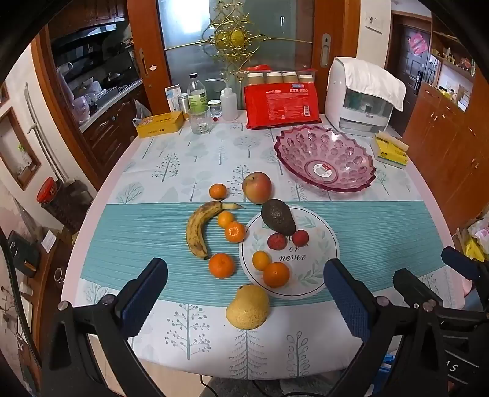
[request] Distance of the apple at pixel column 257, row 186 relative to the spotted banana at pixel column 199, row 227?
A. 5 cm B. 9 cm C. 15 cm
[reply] C
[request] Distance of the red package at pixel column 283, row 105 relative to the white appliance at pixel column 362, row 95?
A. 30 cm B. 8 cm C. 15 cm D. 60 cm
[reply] A
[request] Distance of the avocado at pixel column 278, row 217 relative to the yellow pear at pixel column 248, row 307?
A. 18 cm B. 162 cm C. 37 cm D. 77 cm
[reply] A
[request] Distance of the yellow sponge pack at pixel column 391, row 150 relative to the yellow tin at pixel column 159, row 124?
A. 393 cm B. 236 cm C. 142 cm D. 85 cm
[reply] D
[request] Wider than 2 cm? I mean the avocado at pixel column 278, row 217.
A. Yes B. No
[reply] A
